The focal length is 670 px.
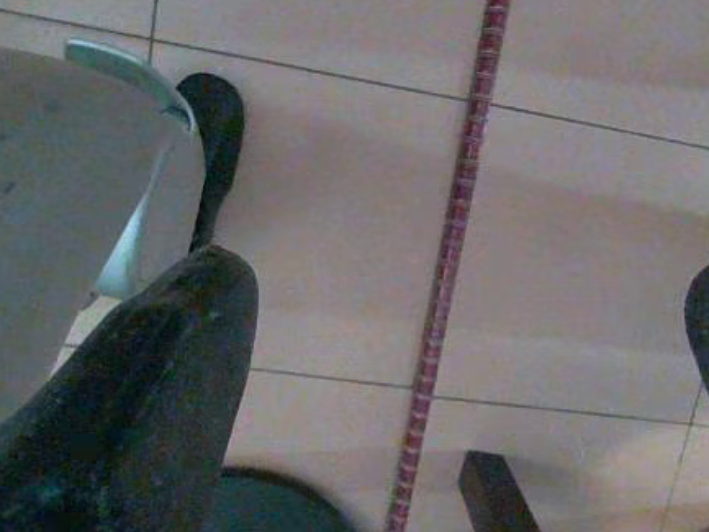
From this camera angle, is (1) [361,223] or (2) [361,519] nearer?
(1) [361,223]

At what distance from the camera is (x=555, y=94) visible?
622 mm

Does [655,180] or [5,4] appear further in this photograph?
[655,180]

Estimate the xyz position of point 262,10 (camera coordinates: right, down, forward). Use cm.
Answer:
(-8.2, -23.1, 59.4)

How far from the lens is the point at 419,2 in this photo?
599 millimetres

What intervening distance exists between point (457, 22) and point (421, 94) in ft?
0.244

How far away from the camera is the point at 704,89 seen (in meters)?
0.630

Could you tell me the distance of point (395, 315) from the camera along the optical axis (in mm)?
676

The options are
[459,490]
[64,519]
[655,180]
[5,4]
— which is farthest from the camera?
[459,490]

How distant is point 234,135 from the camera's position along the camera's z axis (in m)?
0.615

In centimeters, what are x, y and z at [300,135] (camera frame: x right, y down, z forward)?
(-5.0, -12.5, 62.7)

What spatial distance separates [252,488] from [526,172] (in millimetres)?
432

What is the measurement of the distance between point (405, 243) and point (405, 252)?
0.010 metres

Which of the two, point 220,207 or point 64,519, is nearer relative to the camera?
point 64,519

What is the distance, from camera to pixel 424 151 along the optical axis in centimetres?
63.5

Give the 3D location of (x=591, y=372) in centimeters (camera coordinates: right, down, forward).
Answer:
(25.8, 11.5, 70.0)

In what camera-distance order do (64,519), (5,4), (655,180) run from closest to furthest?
(64,519)
(5,4)
(655,180)

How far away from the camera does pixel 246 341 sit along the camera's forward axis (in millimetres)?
100

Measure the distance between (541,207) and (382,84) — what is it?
0.200 m

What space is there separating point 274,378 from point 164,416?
630 mm

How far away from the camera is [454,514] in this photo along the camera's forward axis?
736 millimetres

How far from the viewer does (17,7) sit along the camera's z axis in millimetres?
585

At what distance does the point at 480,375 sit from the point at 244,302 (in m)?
0.626
